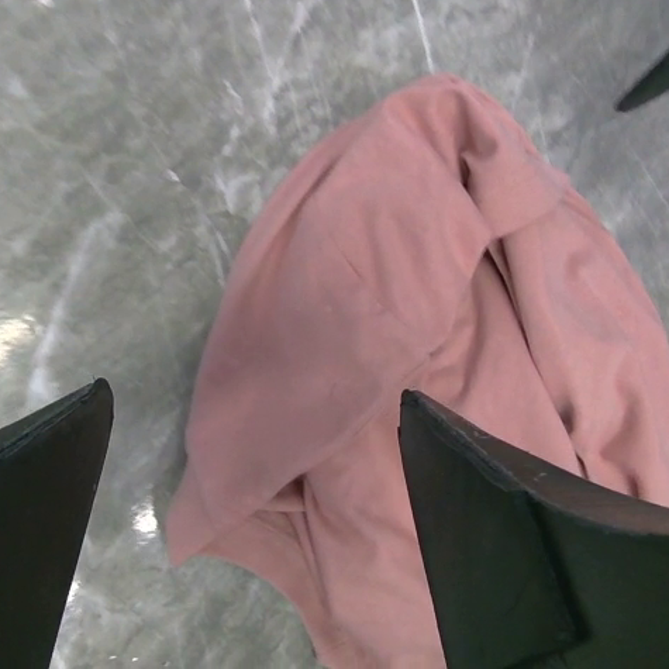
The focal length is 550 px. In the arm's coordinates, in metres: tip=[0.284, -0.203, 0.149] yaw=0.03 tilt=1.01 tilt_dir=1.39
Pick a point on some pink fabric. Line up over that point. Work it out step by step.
Pink fabric: at (423, 257)
Spot straight below the gripper: (182, 393)
Offset right in the image ≈ 0.096 m
Offset up in the image ≈ 0.062 m
Image right, in the arm's axes = (cos(yaw), sin(yaw)) = (cos(0.03), sin(0.03)) = (1.000, 0.030)
Image up, in the arm's axes = (-sin(yaw), cos(yaw)) = (-0.030, 1.000)
Move = offset right * image right + offset up * image up = 0.096 * (1.000, 0.030) + 0.062 * (-0.030, 1.000) = (0.094, 0.065) m
Target = tip + move = (0.284, -0.203) + (0.094, 0.065) = (0.378, -0.138) m
Length of the move = sqrt(0.094^2 + 0.065^2) = 0.114 m
Lined up before moving (within 0.02 m)? 0.114 >= 0.02, so no
